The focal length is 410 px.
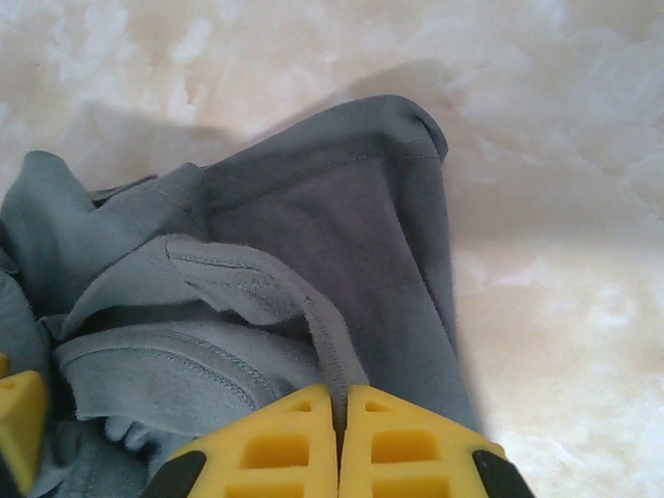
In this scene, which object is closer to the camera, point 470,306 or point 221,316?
point 221,316

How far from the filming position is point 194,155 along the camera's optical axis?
0.20 metres

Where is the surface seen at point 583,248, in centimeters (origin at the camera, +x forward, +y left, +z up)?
(15.2, -9.4, 0.2)

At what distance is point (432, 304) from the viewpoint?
0.16 metres

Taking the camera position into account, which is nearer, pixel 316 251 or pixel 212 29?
pixel 316 251

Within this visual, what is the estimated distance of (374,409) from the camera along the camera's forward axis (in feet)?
0.26

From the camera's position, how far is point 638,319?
147 mm

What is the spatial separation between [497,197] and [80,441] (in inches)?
7.15

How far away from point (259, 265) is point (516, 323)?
10.3 cm

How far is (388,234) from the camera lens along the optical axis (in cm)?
16.2

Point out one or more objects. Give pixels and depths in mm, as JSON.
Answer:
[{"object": "t-shirt", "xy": [353, 227], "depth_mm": 167}]

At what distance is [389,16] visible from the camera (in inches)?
6.77

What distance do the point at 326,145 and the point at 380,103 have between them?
27mm

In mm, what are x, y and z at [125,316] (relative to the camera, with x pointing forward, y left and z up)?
(159, 81, -25)

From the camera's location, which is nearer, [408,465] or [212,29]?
[408,465]

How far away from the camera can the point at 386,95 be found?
16.0 centimetres

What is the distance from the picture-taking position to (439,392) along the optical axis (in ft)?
0.51

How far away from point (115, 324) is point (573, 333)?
17.7 centimetres
